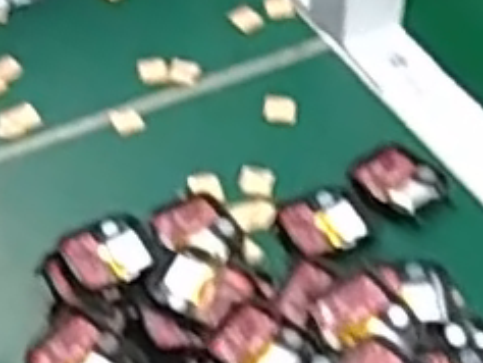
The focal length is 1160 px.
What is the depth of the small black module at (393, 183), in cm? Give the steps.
Opposite edges: (357, 159), (437, 208)
Physical size ≈ 4.7 cm
Apparent size = √((437 - 357)² + (208 - 159)²) = 94 px
Distance = focal length × physical size / apparent size = 1160 × 4.7 / 94 = 58.0 cm
